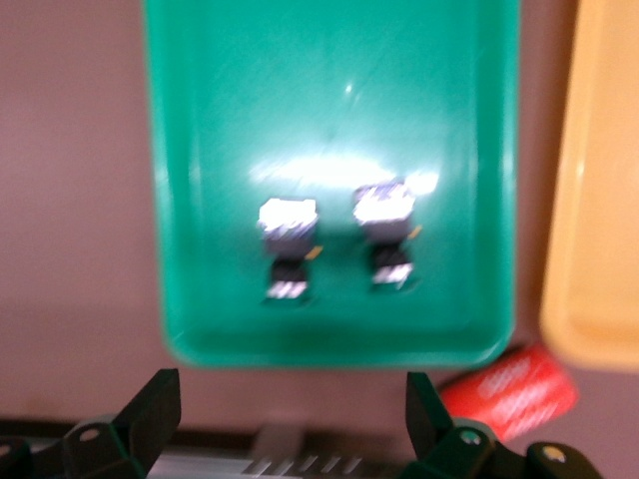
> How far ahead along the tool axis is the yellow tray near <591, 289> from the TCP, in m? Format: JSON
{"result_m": 0.121}
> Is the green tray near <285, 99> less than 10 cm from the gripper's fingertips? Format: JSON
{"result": false}
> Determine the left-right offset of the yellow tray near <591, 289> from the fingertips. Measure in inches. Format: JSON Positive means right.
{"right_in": 8.4}
